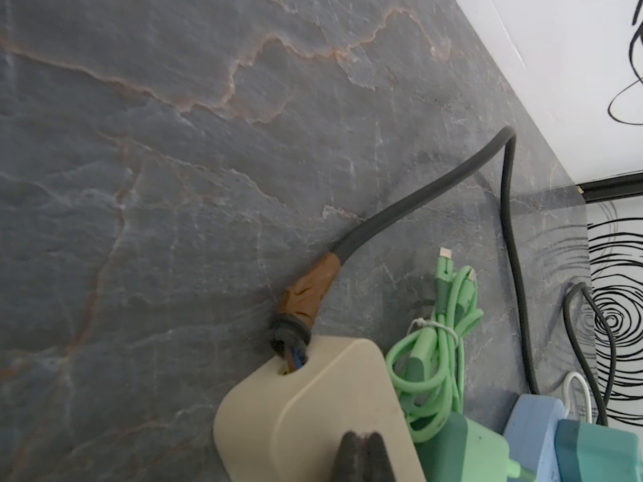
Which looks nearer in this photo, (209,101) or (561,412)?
(209,101)

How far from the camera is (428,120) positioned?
0.206 m

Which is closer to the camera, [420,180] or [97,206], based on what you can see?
[97,206]

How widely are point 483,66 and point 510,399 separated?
0.824 ft

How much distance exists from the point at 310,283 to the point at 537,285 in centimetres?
30.8

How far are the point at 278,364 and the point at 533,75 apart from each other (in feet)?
1.379

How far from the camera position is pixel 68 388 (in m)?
0.084

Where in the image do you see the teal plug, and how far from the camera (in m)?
[597,464], 0.204 m

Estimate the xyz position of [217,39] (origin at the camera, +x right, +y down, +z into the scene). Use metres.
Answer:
(-0.032, -0.059, 0.116)

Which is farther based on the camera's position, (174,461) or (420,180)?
(420,180)

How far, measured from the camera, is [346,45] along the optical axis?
16.0 centimetres

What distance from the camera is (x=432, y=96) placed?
0.695 ft

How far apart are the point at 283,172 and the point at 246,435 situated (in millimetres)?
78

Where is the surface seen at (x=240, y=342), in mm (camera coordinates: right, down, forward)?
(-24, 29, 112)

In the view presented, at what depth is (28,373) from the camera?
0.080 metres

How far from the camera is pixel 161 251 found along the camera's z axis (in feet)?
0.326

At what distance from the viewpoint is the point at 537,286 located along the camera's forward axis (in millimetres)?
332

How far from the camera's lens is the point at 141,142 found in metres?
0.099
